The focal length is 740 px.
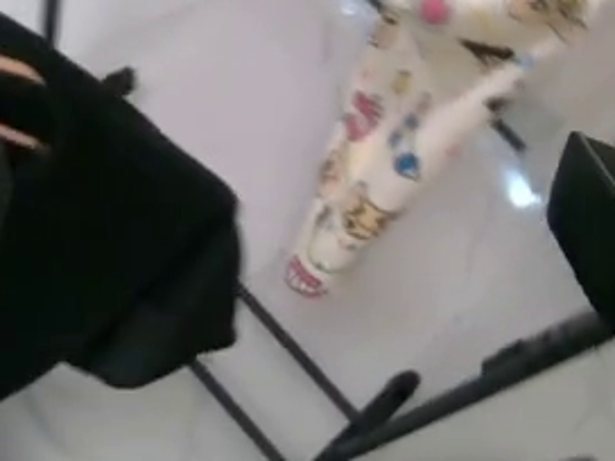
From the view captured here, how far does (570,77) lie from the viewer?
139.8 cm

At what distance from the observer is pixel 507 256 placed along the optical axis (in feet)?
4.67

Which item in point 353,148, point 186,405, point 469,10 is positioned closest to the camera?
point 469,10

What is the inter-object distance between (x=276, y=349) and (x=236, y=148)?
0.38 metres

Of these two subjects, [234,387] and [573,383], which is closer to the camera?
[234,387]

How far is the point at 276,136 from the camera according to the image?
1.37m

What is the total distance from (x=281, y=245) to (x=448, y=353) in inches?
13.17

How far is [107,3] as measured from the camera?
137.2 centimetres

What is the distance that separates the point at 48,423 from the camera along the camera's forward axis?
102.5 cm

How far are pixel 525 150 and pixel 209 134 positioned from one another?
63.9 centimetres

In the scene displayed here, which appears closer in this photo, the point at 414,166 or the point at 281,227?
the point at 414,166

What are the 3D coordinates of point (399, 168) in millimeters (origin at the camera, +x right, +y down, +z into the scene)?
(55, -39, 466)

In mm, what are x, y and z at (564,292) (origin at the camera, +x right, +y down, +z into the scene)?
(467, 112, 1428)

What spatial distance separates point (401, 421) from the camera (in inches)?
36.00

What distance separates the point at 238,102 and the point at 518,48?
1.03 m

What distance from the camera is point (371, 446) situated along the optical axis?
98.5 cm

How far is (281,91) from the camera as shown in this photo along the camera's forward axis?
1419 mm

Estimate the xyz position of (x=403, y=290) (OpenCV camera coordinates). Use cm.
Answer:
(16.1, 10.2, 131.6)

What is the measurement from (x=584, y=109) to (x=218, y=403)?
85.5 cm

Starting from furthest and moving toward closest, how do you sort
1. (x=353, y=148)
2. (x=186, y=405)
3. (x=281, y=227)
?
(x=281, y=227), (x=186, y=405), (x=353, y=148)

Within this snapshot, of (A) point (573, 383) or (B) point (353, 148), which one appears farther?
(A) point (573, 383)

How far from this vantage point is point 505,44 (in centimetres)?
39.6

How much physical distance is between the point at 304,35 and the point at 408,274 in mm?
539
